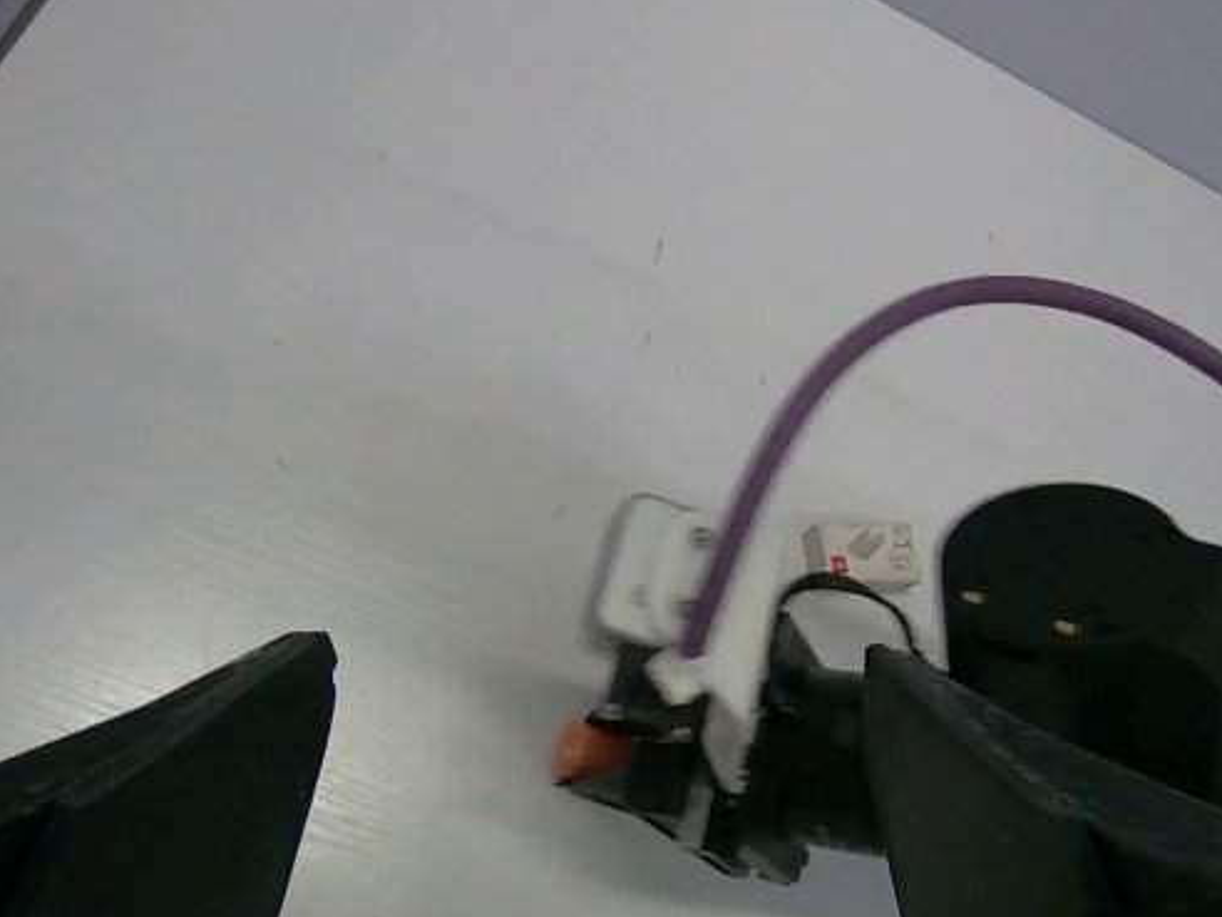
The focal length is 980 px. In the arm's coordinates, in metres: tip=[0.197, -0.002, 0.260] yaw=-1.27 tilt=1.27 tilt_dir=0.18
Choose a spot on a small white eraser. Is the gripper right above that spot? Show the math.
Small white eraser: pixel (875, 555)
Spot straight below the gripper: (383, 815)
Offset right in the picture ≈ 0.216 m
Offset up in the picture ≈ 0.128 m
Picture right, in the arm's axes = (cos(yaw), sin(yaw)) = (cos(-1.27), sin(-1.27)) = (0.296, -0.955)
Picture up, in the arm's axes = (-sin(yaw), cos(yaw)) = (0.955, 0.296)
Move = offset right × picture right + offset up × picture up = 0.216 × (0.296, -0.955) + 0.128 × (0.955, 0.296) = (0.186, -0.168) m
Goal = tip + move = (0.197, -0.002) + (0.186, -0.168) = (0.383, -0.170) m
Length of the move = √(0.186² + (-0.168)²) = 0.251 m
Lined up (within 0.02 m)? 0.251 ≥ 0.02, so no
